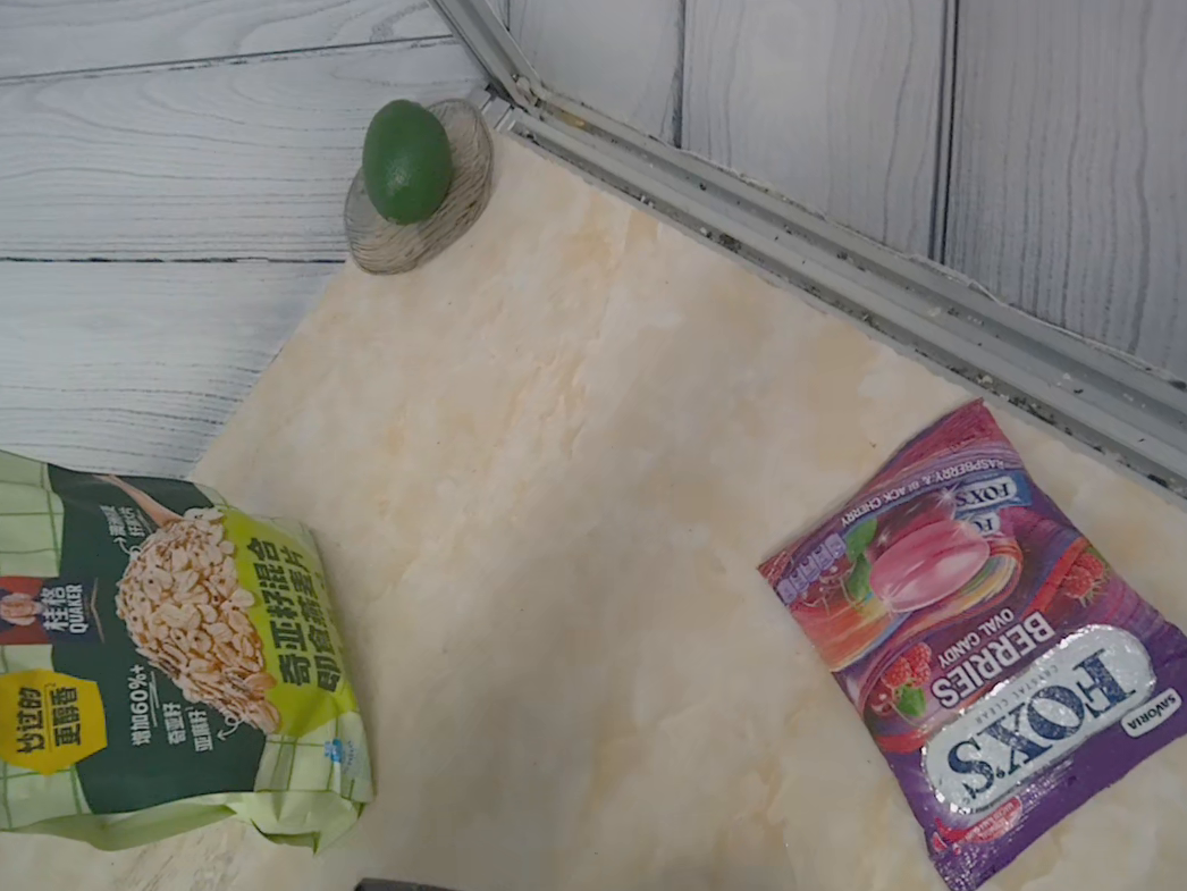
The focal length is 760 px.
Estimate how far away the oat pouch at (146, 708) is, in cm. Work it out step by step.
Real span ≈ 19.3 cm
Endpoints: (144, 841), (151, 478)
Apparent span = √((151 − 144)² + (841 − 478)²) = 363 px
Distance = focal length × real span / apparent span = 760 × 19.3 / 363 = 40.4 cm
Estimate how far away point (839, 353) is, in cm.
40.5
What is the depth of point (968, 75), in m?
0.339
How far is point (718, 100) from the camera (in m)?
0.464
